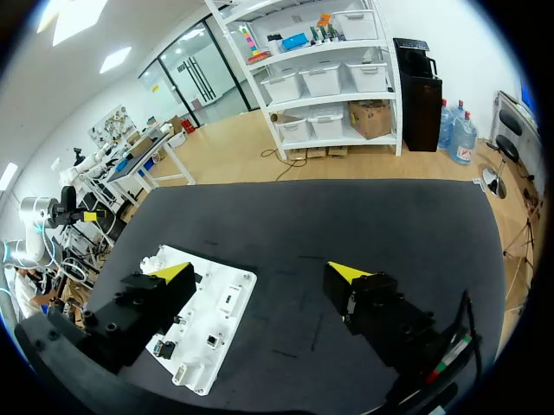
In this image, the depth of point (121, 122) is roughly 2290 mm.
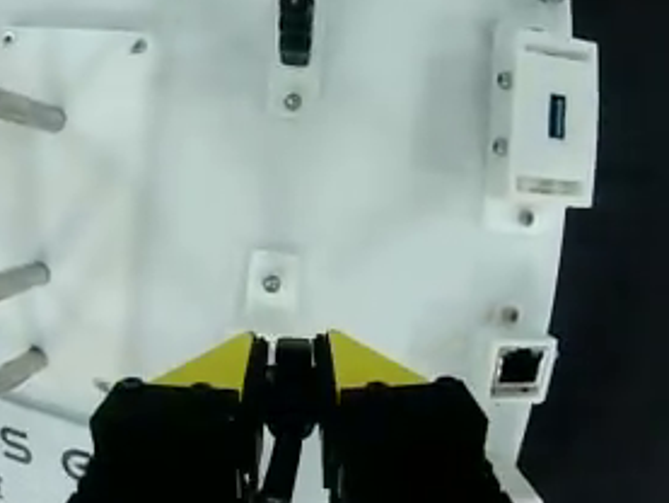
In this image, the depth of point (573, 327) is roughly 168 mm.
